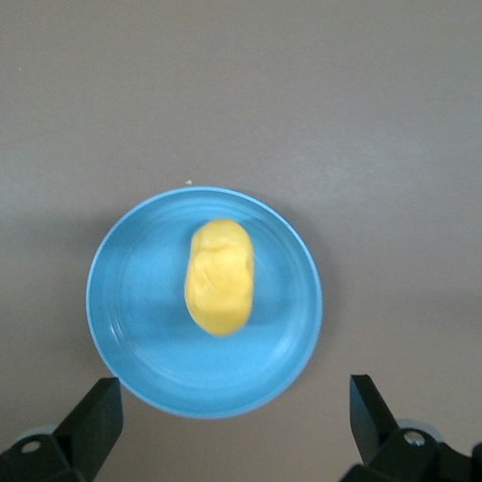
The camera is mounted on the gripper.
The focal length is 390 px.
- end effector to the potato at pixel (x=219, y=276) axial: 0.139 m.
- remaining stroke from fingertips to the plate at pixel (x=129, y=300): 0.177 m.
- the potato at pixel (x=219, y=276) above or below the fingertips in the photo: Above.
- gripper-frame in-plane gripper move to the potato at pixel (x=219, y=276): Left 0.020 m, up 0.018 m.
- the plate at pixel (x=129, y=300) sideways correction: Left 0.104 m.
